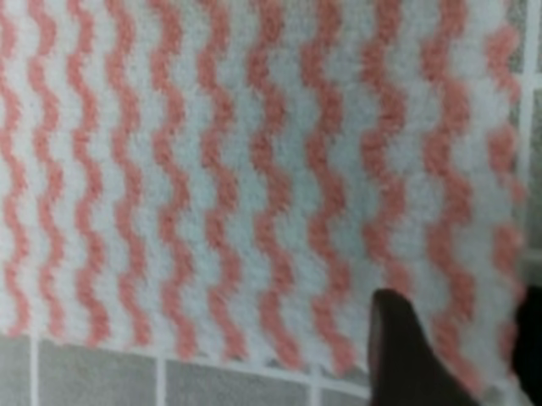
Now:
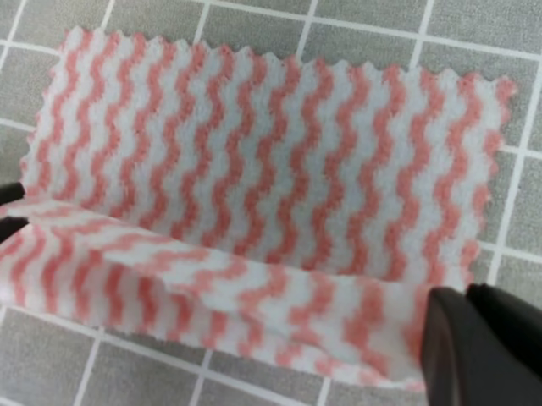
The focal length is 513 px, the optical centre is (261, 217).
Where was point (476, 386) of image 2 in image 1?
on the gripper
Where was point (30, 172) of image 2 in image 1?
out of view
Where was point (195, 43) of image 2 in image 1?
out of view
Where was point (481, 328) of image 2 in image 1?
on the gripper
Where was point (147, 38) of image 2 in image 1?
out of view
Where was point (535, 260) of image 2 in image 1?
out of view
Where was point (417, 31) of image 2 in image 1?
out of view
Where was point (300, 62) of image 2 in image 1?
out of view
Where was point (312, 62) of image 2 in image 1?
out of view
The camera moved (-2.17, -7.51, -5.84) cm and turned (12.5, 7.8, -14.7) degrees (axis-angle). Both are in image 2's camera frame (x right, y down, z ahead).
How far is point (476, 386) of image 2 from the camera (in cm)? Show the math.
Match in image 1: it moves with the camera, so can't triangulate
Depth ≈ 7.5 cm
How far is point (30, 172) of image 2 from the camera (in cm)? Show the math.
Match in image 1: out of view, so can't triangulate
Depth ≈ 23.5 cm
